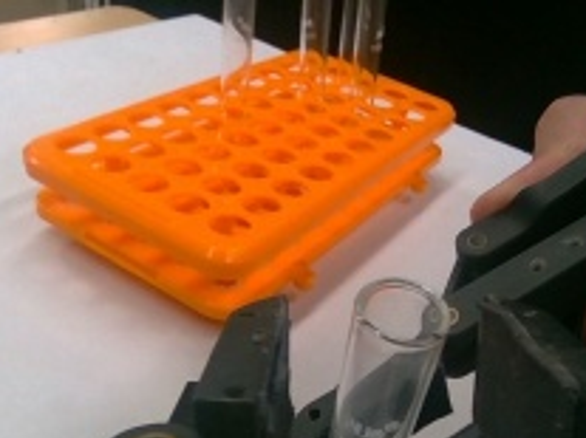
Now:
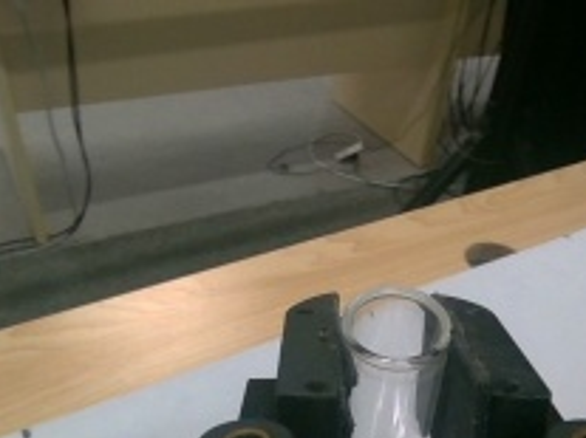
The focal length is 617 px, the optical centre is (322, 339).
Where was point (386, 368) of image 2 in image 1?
moved
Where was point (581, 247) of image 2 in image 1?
[30, 57]
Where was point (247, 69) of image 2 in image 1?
out of view
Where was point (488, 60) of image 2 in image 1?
out of view
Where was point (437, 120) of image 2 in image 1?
hidden
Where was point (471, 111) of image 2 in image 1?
hidden
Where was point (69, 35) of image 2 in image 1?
out of view
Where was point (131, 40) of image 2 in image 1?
out of view
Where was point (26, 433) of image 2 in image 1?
out of view
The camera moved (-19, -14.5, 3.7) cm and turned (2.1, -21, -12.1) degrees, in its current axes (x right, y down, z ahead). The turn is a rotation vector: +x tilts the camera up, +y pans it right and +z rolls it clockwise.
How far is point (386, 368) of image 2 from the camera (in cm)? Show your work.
In image 1: it moved, so can't triangulate
Depth ≈ 9.3 cm
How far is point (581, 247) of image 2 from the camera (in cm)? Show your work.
In image 1: (30, 57)
Lens distortion: small
With the camera's turn undone = (30, 57) rotated by (-2.1, 21, 12.1) degrees = (331, 78)
Parallax in x = 331 − 581 = -250 px
Pixels from centre = 331 − 322 = 9 px
Depth = (focal length × move right − pixels from centre × move ahead) / parallax = (617 × (-19) − 9 × 3.7) / (-250) = (-11723 − 33.3) / (-250) = -11756.3 / (-250) = 47.0 cm
